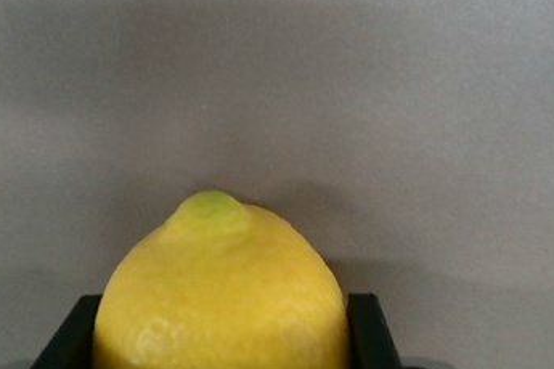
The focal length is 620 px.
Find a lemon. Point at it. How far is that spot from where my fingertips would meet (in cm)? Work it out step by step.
Where the fingertips would meet: at (228, 321), depth ≈ 16.4 cm
Lemon: at (224, 345), depth ≈ 13.0 cm
Forward = object depth − fingertip depth = 13.0 − 16.4 = -3.4 cm
Right of the fingertips ≈ 0.1 cm
Down from the fingertips ≈ -0.7 cm
Distance = √(forward² + right² + down²) = √((-3.4)² + 0.1² + (-0.7)²) = 3.5 cm
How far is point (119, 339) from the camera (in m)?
0.13
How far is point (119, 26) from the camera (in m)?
0.17
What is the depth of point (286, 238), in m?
0.15
